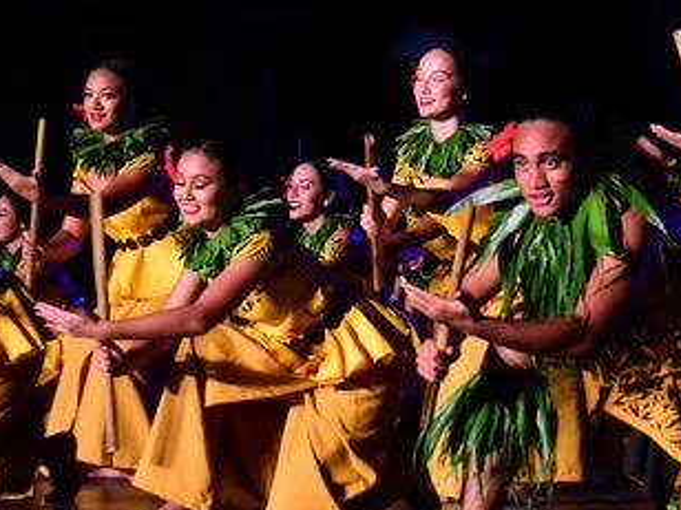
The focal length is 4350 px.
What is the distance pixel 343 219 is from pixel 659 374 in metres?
3.95

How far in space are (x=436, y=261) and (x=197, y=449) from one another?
6.08 feet

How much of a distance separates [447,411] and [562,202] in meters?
0.51

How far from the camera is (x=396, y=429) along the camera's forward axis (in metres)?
11.0

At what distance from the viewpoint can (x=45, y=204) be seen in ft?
41.9

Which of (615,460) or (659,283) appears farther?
(615,460)

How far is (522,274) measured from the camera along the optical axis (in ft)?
29.4

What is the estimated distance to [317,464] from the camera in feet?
35.3

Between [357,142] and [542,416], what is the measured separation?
8.84 metres

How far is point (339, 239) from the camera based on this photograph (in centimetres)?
1283

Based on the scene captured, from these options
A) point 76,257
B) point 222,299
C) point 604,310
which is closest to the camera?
point 604,310

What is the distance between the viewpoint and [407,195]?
11666mm

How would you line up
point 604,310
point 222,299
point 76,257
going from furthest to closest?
point 76,257 > point 222,299 > point 604,310

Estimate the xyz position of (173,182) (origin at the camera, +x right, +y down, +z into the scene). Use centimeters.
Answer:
(-45, -20, 1181)

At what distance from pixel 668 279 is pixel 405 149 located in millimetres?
3558

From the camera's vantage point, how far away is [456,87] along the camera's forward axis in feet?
39.7

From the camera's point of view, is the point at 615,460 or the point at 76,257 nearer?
the point at 615,460

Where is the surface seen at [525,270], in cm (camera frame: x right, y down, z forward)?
(38, 3, 893)

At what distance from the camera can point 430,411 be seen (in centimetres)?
1069

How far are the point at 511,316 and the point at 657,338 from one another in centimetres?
53

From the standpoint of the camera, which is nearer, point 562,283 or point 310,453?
point 562,283

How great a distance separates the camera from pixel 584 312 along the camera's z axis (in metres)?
8.69

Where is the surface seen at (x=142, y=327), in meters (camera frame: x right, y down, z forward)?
(-0.48, 0.18, 10.50)
